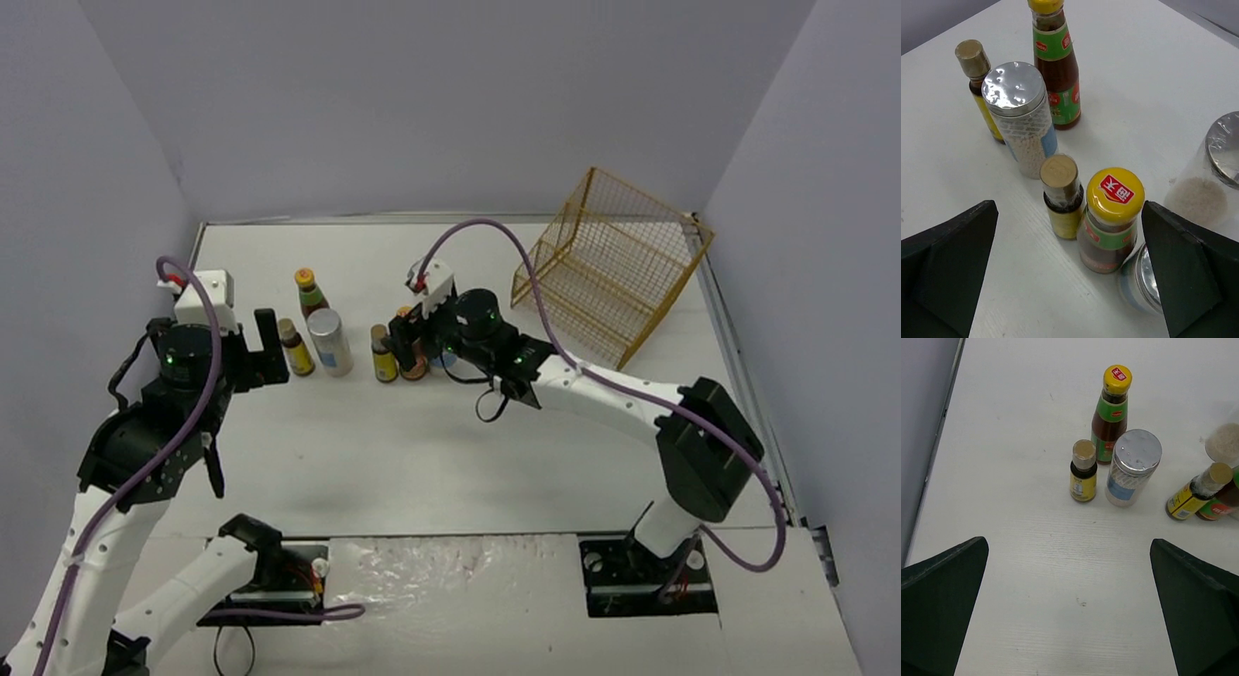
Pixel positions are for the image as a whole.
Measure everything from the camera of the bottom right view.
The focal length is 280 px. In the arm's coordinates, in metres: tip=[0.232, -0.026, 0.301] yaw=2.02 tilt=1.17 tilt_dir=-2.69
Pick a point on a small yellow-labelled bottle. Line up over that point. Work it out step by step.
Small yellow-labelled bottle: at (1083, 471)
Going straight down, the gripper lands at: (1075, 575)
Gap right in the picture ≈ 0.011 m
Gap up in the picture ≈ 0.124 m
Picture right, in the arm's axes = (cos(yaw), sin(yaw)) = (cos(2.02), sin(2.02)) = (-0.434, 0.901)
Picture up, in the arm's axes = (-sin(yaw), cos(yaw)) = (-0.901, -0.434)
Move = gap right × picture right + gap up × picture up = 0.011 × (-0.434, 0.901) + 0.124 × (-0.901, -0.434) = (-0.116, -0.044) m
Goal = tip + move = (0.232, -0.026) + (-0.116, -0.044) = (0.116, -0.070) m
Length of the move = √((-0.116)² + (-0.044)²) = 0.124 m
Lined up already (within 0.02 m)? 0.124 ≥ 0.02, so no
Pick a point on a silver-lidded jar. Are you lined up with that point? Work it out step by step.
Silver-lidded jar: at (1133, 468)
Going straight down, the gripper lands at: (1075, 575)
Gap right in the picture ≈ 0.068 m
Gap up in the picture ≈ 0.114 m
Picture right, in the arm's axes = (cos(yaw), sin(yaw)) = (cos(2.02), sin(2.02)) = (-0.434, 0.901)
Picture up, in the arm's axes = (-sin(yaw), cos(yaw)) = (-0.901, -0.434)
Move = gap right × picture right + gap up × picture up = 0.068 × (-0.434, 0.901) + 0.114 × (-0.901, -0.434) = (-0.132, 0.012) m
Goal = tip + move = (0.232, -0.026) + (-0.132, 0.012) = (0.100, -0.014) m
Length of the move = √((-0.132)² + 0.012²) = 0.133 m
Lined up (within 0.02 m)? 0.133 ≥ 0.02, so no
